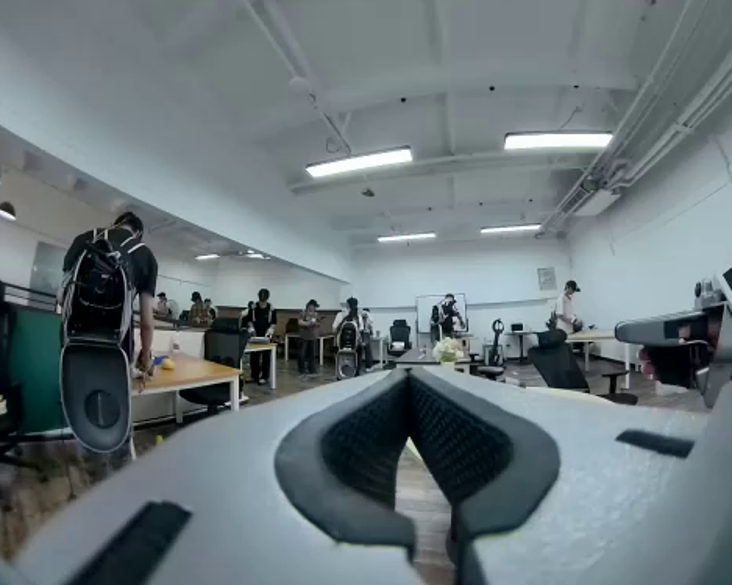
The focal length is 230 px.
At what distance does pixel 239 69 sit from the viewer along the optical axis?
6.316 ft

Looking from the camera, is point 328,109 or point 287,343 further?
point 287,343

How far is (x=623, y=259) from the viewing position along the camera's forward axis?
2.711 metres

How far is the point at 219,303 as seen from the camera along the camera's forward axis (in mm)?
7565

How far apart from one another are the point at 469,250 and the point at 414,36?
5.068 metres

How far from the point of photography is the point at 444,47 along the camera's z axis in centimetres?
153.2

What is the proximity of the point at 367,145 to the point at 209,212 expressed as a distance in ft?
7.952

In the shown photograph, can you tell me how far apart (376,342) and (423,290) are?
1.799m

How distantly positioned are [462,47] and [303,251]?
4202 millimetres

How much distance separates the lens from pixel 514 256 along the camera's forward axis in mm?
5366

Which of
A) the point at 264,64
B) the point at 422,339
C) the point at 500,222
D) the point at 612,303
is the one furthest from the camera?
the point at 422,339

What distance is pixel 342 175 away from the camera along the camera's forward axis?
3.747m

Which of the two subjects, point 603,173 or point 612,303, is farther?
point 612,303

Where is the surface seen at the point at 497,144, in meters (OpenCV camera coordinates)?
(1.967, -2.242, 2.796)

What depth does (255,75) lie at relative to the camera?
2.034 m

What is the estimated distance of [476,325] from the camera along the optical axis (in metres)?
5.579

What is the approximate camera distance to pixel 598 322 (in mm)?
3644

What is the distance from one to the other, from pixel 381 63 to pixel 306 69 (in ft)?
2.810

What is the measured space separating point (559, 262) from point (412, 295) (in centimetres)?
407.1

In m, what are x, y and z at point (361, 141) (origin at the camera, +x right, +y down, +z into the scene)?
(-0.129, -2.243, 3.093)

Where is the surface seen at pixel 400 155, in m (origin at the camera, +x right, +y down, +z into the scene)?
(0.332, -1.440, 2.195)

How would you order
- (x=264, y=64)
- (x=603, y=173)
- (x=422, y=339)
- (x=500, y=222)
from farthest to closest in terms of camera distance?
(x=422, y=339) > (x=500, y=222) > (x=603, y=173) > (x=264, y=64)

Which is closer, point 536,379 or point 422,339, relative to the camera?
point 536,379
